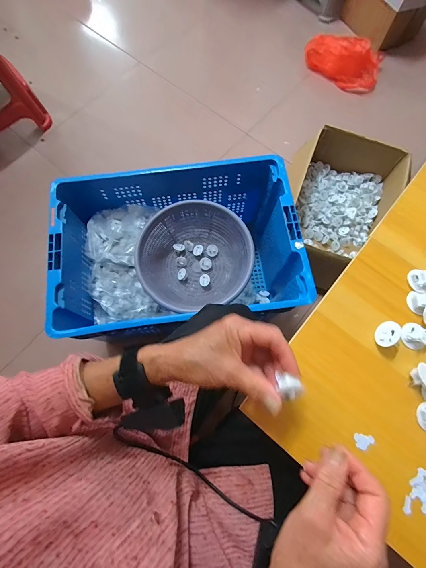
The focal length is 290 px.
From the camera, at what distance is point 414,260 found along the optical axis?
15.59 inches

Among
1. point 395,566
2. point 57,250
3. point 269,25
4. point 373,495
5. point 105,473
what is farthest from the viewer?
point 269,25

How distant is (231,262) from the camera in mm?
827

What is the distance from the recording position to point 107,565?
0.859 ft

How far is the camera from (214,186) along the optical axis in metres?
0.803

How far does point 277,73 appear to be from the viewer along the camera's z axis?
1234mm

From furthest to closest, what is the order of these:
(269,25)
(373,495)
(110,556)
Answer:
(269,25)
(110,556)
(373,495)

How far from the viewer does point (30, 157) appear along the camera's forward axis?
111.5cm

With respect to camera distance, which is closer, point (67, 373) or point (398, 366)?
point (67, 373)

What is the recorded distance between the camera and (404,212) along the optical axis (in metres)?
0.422

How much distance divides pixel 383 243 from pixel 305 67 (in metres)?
1.190

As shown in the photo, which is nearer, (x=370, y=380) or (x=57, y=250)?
(x=370, y=380)

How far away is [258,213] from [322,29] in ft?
3.522

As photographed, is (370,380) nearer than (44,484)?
No

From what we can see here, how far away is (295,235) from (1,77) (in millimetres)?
1090

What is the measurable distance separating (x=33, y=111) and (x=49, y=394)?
1.151 meters

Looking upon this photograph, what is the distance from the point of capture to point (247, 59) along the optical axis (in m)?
1.325

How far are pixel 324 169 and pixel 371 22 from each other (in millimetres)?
802

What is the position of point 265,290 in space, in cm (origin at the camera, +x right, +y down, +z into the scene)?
(16.9, 2.0, 93.4)

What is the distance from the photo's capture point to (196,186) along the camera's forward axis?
2.608 feet

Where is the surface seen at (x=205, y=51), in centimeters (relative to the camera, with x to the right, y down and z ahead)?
(-3.6, -119.8, 147.8)

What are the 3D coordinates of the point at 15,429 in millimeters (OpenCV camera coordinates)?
(-201, 147, 291)

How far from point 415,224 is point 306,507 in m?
0.389
